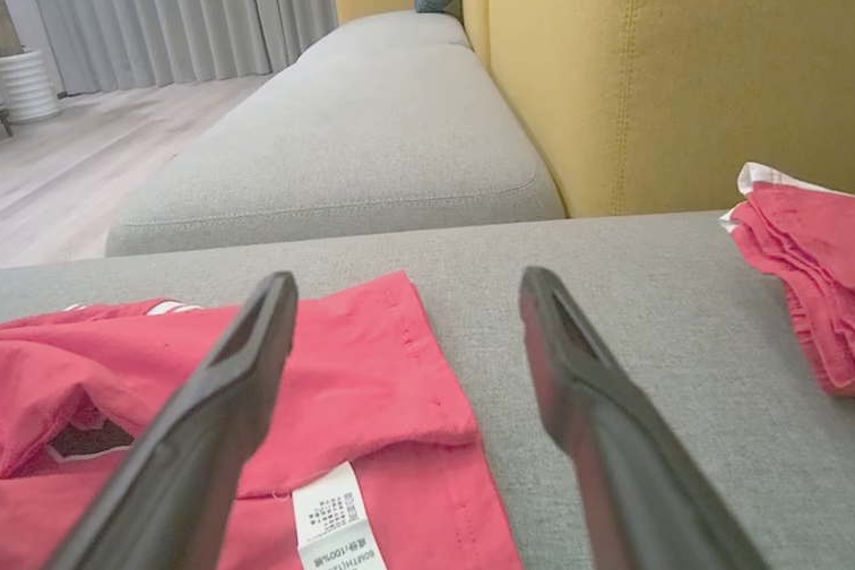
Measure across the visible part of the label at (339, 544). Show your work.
Real size ~ 2.5 cm
Opposite edges: (301, 558), (372, 533)
Size in the image = sqrt((372 - 301)**2 + (558 - 533)**2) = 75 px
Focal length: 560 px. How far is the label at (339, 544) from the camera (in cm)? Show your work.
Distance from the camera = focal length * real size / size in the image = 560 * 2.5 / 75 = 18.7 cm
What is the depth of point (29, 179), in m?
2.104
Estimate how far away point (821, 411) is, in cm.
23.4
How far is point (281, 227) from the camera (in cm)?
63.4
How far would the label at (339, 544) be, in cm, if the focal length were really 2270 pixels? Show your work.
Distance from the camera = focal length * real size / size in the image = 2270 * 2.5 / 75 = 75.7 cm
